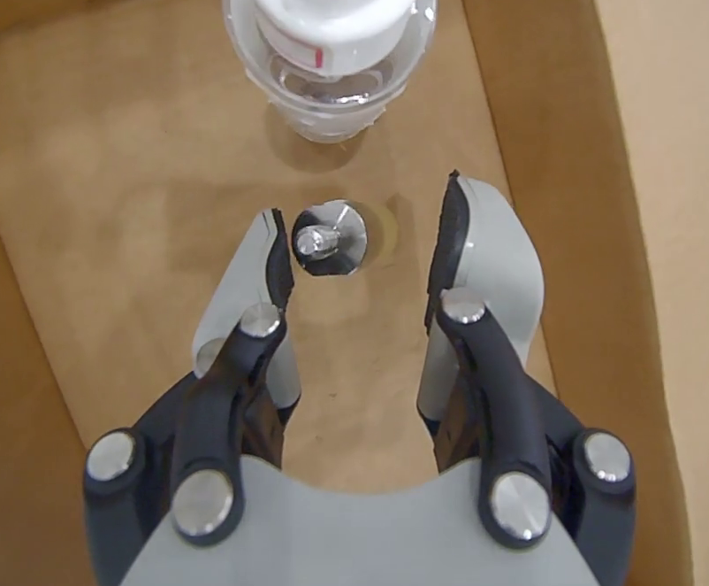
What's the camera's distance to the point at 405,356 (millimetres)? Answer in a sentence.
Relative to the camera, the point at 405,356 sits at a depth of 194 mm.
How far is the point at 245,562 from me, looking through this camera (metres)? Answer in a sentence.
The distance from the camera to the point at 245,562 is 0.060 m.
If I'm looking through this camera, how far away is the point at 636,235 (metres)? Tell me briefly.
The depth of the point at 636,235 is 0.116 m.
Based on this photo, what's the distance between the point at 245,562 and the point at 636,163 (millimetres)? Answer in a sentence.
The point at 245,562 and the point at 636,163 are 127 mm apart.
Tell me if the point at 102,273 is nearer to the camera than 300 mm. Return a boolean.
True
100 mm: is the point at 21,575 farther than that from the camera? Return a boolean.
True
